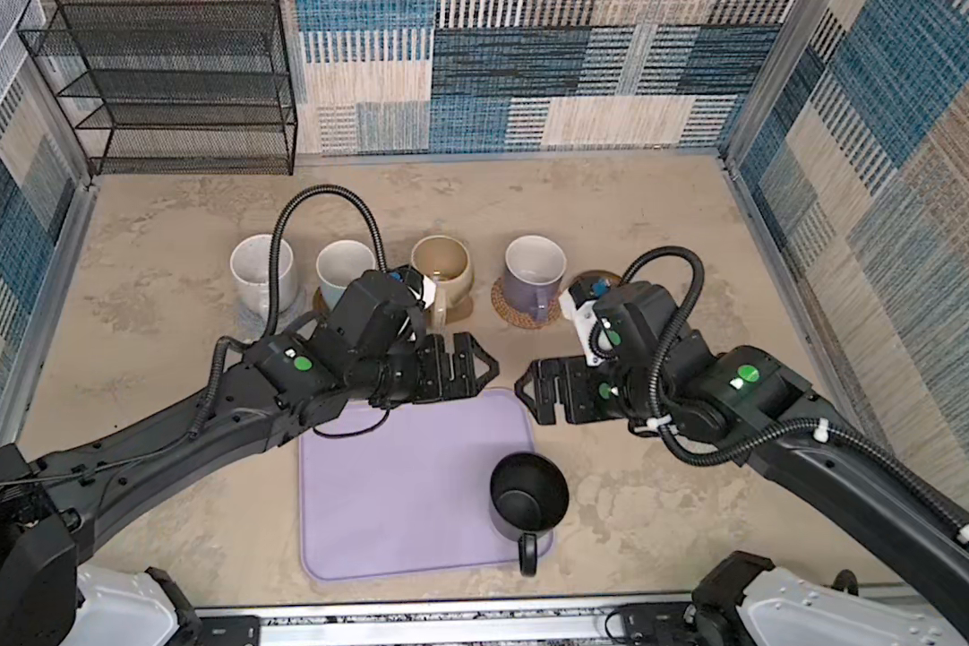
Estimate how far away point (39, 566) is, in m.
0.398
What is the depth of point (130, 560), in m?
0.829
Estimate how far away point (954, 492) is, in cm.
80.4
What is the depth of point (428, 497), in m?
0.844
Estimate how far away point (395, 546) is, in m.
0.805
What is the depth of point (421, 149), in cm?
126.1
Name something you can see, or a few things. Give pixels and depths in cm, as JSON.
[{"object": "black wire shelf rack", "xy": [150, 73], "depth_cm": 111.5}, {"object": "black mug", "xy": [529, 493], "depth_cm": 83.8}]
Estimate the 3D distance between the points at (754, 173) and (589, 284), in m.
0.690
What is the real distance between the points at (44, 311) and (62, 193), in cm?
22.8
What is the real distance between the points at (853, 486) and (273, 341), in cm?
44.6
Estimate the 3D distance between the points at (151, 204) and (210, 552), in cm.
58.9
